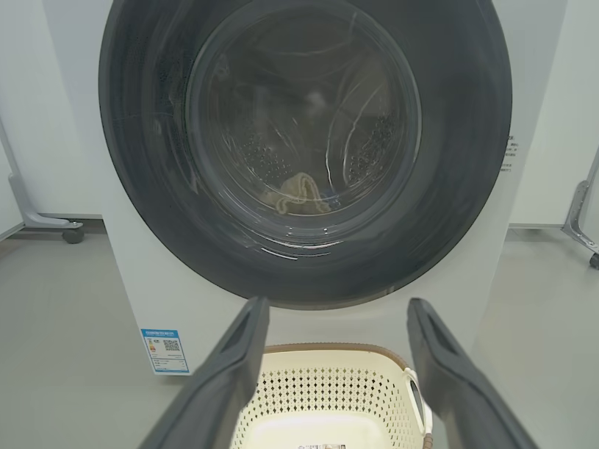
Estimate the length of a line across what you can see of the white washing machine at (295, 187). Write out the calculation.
True size ~ 58.3 cm
Endpoints: (93, 187), (517, 187)
Apparent size = 517 - 93 = 424 px
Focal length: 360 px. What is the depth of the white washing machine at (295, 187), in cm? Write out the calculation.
Distance = focal length * true size / apparent size = 360 * 58.3 / 424 = 49.5 cm
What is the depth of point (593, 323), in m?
0.89
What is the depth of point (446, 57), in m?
0.39
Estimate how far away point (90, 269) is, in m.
1.09
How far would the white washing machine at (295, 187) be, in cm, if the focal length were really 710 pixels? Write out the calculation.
Distance = focal length * true size / apparent size = 710 * 58.3 / 424 = 97.6 cm
